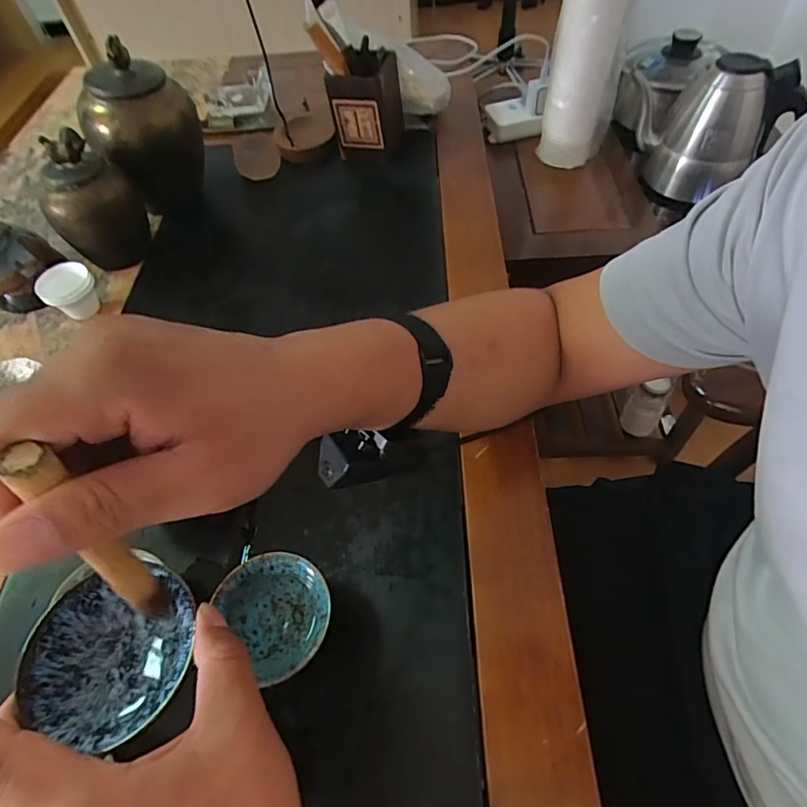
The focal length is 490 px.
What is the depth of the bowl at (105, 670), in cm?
25.2
